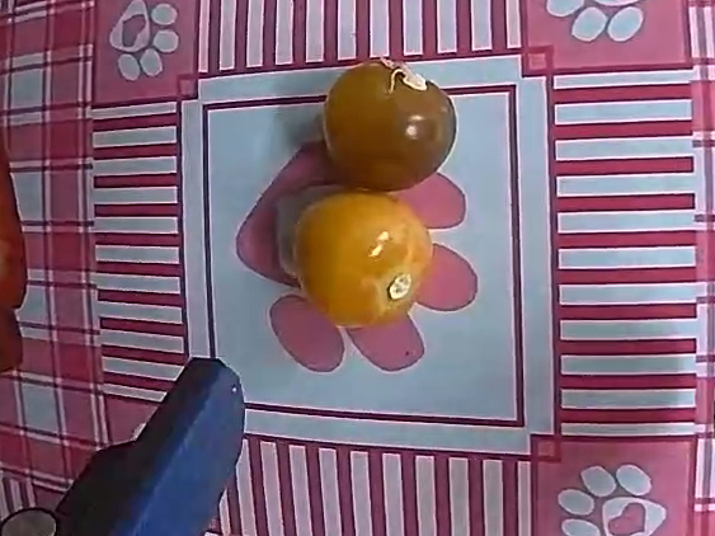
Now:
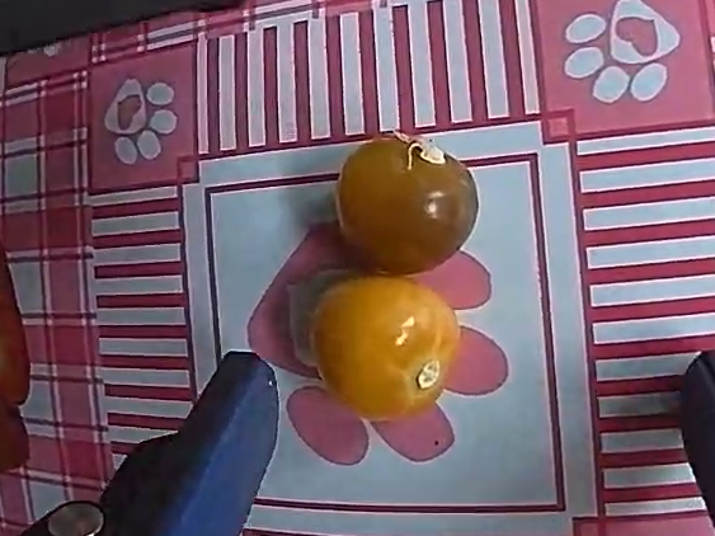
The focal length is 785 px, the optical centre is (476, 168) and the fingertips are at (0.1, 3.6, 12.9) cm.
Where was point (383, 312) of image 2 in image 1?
[361, 225]
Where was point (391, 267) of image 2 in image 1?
[372, 184]
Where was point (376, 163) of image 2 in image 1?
[363, 87]
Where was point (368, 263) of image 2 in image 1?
[351, 180]
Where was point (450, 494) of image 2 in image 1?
[417, 404]
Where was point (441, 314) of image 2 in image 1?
[415, 231]
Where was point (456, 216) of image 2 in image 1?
[434, 139]
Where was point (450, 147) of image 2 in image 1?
[433, 75]
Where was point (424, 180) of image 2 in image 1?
[405, 105]
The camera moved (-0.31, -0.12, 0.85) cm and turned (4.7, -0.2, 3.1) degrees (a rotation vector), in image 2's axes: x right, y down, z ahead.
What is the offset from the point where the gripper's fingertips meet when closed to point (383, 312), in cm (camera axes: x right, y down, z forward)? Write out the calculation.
Same point in image 1: (361, 225)
Lens distortion: small
Without the rotation = (361, 225) rotated by (-4.7, 0.2, -3.1) degrees = (368, 296)
Parallax in y = 296 - 312 = -16 px
Pixels from centre = 296 - 168 = 128 px
Depth = (focal length * move down - pixels from centre * move ahead) / parallax = (785 * (-0.12) - 128 * 0.85) / (-16) = (-94.2 - 108.8) / (-16) = -203 / (-16) = 12.7 cm
Right of the camera = (x - centre x) * depth / focal length = (383 - 476) * 12.7 / 785 = -1.5 cm
Down from the camera = (y - centre y) * depth / focal length = (312 - 168) * 12.7 / 785 = 2.3 cm
From the fingertips = (right, down, depth) - fingertips = (-1.5, 2.3, 12.7) - (0.1, 3.6, 12.9) = (-1.6, -1.3, -0.2) cm
Between the fingers? maybe
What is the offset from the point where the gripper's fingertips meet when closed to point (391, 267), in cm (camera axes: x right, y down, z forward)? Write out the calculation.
Same point in image 1: (372, 184)
Lens distortion: small
Without the rotation = (372, 184) rotated by (-4.7, 0.2, -3.1) degrees = (377, 254)
Parallax in x = 377 - 391 = -14 px
Pixels from centre = 377 - 476 = -99 px
Depth = (focal length * move right - pixels from centre * move ahead) / parallax = (785 * (-0.31) - (-99) * 0.85) / (-14) = (-243.35 - (-84.15)) / (-14) = -159.2 / (-14) = 11.4 cm
Right of the camera = (x - centre x) * depth / focal length = (391 - 476) * 11.4 / 785 = -1.2 cm
Down from the camera = (y - centre y) * depth / focal length = (267 - 168) * 11.4 / 785 = 1.4 cm
From the fingertips = (right, down, depth) - fingertips = (-1.2, 1.4, 11.4) - (0.1, 3.6, 12.9) = (-1.3, -2.2, -1.5) cm
Between the fingers? no
